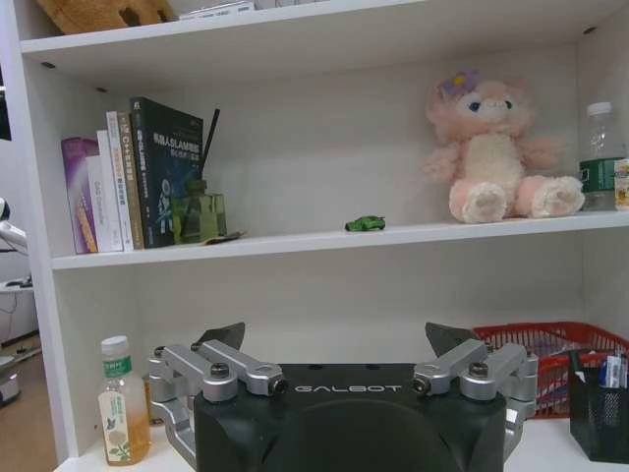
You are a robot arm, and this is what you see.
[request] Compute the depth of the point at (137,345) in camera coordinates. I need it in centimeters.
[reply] 86.1 cm
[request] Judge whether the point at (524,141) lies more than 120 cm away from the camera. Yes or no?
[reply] No
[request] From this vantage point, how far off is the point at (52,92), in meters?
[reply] 0.666 m
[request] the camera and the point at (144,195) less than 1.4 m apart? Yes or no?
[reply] Yes
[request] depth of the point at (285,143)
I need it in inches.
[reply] 32.2 in
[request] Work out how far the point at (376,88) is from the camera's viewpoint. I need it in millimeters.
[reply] 791 mm
